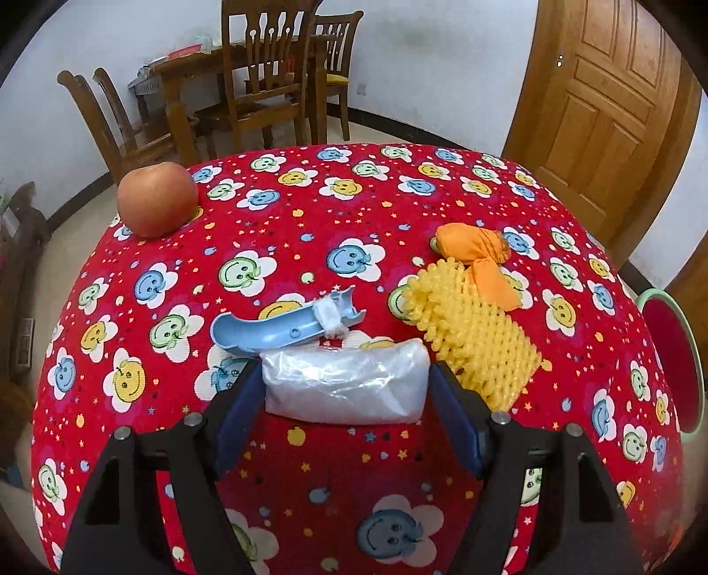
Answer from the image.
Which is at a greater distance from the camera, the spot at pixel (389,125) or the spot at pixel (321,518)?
The spot at pixel (389,125), I'd say.

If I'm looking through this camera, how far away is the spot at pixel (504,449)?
About 2.3in.

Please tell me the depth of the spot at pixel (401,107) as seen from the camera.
That's 60.2in.

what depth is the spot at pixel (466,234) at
That's 6.3in.

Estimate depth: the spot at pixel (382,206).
Its depth is about 8.5in.

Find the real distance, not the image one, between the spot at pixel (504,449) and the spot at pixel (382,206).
Roughly 7.7in in a straight line.

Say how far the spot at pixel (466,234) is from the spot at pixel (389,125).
I get 76.0in.

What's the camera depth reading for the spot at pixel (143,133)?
The camera is 44.7in from the spot at pixel (143,133).

